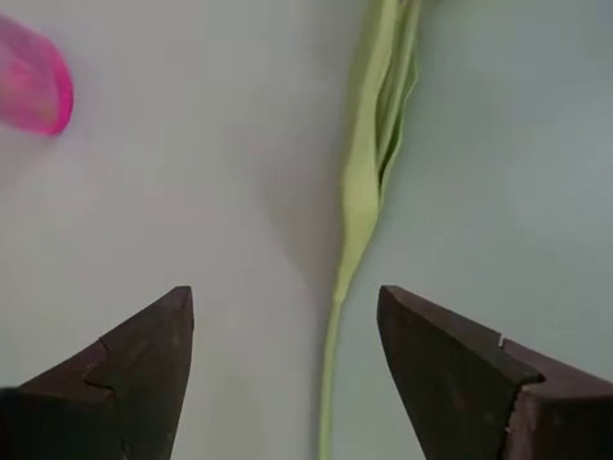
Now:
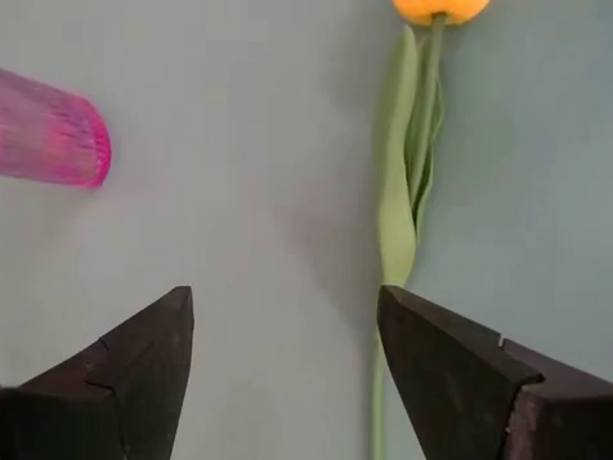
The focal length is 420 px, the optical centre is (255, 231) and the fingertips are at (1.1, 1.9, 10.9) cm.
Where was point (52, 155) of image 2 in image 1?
[6, 91]
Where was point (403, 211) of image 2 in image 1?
[369, 172]
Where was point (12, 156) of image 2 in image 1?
out of view
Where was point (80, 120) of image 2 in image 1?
[38, 58]
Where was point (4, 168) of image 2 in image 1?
out of view
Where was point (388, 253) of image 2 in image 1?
[350, 218]
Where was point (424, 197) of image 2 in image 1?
[390, 162]
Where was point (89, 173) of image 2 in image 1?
[48, 118]
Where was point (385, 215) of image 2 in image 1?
[351, 176]
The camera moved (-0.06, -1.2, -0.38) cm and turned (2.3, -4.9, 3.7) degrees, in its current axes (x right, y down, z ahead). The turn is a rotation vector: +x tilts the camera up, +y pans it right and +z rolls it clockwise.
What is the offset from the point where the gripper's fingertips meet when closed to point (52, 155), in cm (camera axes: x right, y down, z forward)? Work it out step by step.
Same point in image 1: (6, 91)
Lens distortion: small
Corrected for the turn = (6, 91) rotated by (-2.3, 4.9, -3.7) degrees = (47, 130)
Disparity in y = 130 - 155 = -25 px
Pixels from centre = 130 - 231 = -101 px
Depth = (focal length · move down - pixels from centre · move ahead) / disparity = (420 · (-1.2) - (-101) · (-0.38)) / (-25) = (-504 - 38.38) / (-25) = -542.38 / (-25) = 21.7 cm
Right of the camera = (x - centre x) · depth / focal length = (52 - 255) · 21.7 / 420 = -10.5 cm
Down from the camera = (y - centre y) · depth / focal length = (155 - 231) · 21.7 / 420 = -3.9 cm
Offset = (right, down, depth) - fingertips = (-10.5, -3.9, 21.7) - (1.1, 1.9, 10.9) = (-11.6, -5.8, 10.8) cm
Would the fingertips close on that exact spot? no
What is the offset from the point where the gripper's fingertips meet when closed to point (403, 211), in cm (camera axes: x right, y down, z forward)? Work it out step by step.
Same point in image 1: (369, 172)
Lens distortion: small
Corrected for the turn = (369, 172) rotated by (-2.3, 4.9, -3.7) degrees = (404, 179)
Disparity in y = 179 - 211 = -32 px
Pixels from centre = 179 - 231 = -52 px
Depth = (focal length · move down - pixels from centre · move ahead) / disparity = (420 · (-1.2) - (-52) · (-0.38)) / (-32) = (-504 - 19.76) / (-32) = -523.76 / (-32) = 16.4 cm
Right of the camera = (x - centre x) · depth / focal length = (403 - 255) · 16.4 / 420 = 5.8 cm
Down from the camera = (y - centre y) · depth / focal length = (211 - 231) · 16.4 / 420 = -0.8 cm
Offset = (right, down, depth) - fingertips = (5.8, -0.8, 16.4) - (1.1, 1.9, 10.9) = (4.7, -2.7, 5.5) cm
Would the fingertips close on that exact spot? no
